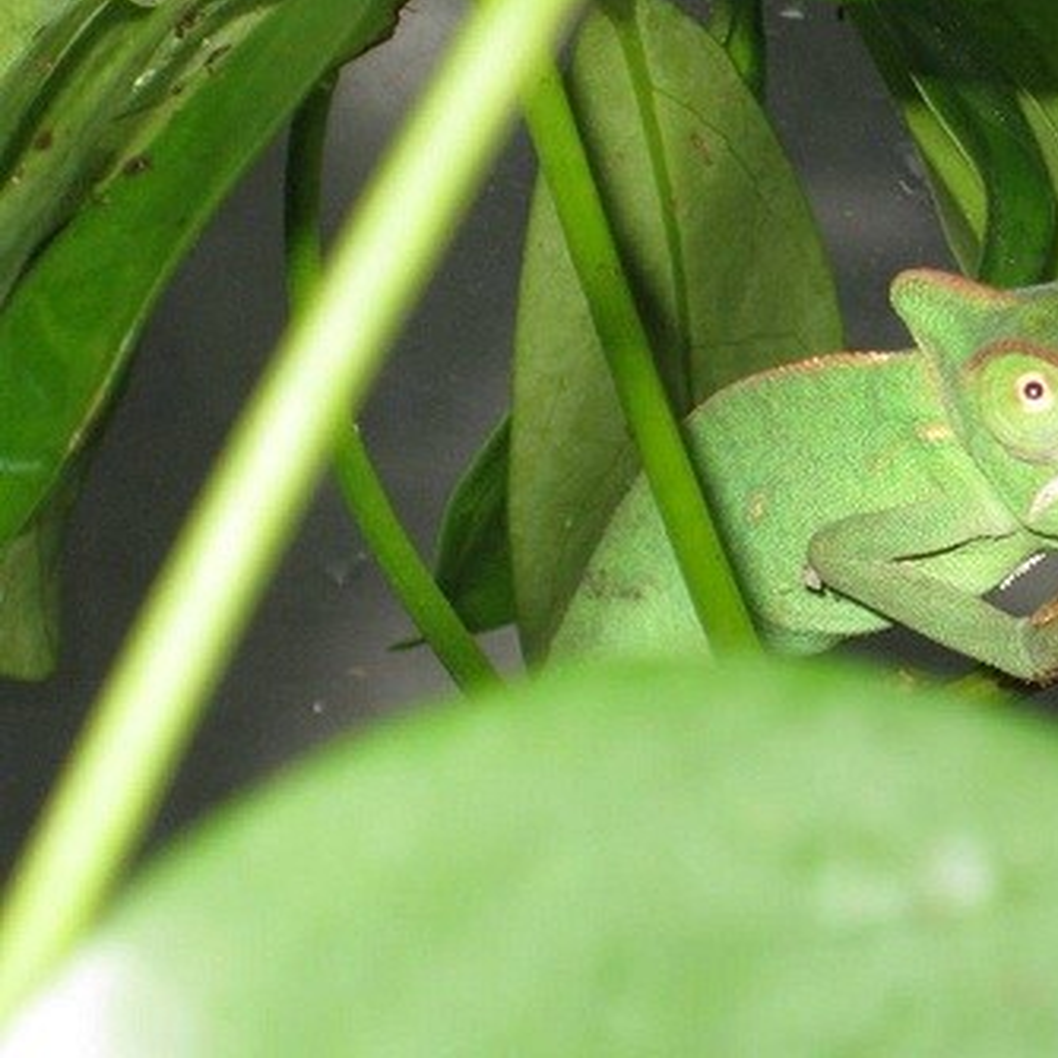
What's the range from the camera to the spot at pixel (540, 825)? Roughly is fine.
approximately 18 centimeters
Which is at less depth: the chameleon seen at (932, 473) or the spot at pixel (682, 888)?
the spot at pixel (682, 888)
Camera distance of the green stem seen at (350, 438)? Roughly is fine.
approximately 31 centimeters
